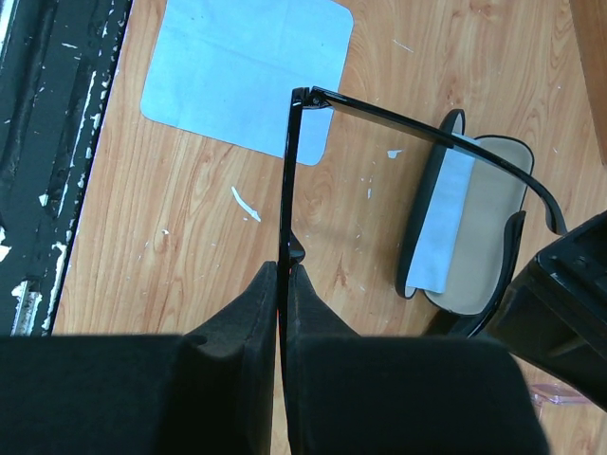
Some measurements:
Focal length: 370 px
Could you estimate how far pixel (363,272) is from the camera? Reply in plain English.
0.321m.
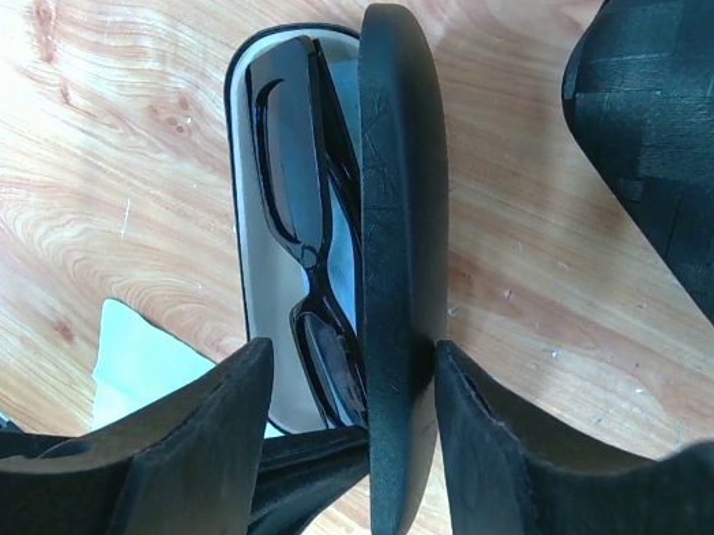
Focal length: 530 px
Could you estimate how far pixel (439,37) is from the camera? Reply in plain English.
0.175m.
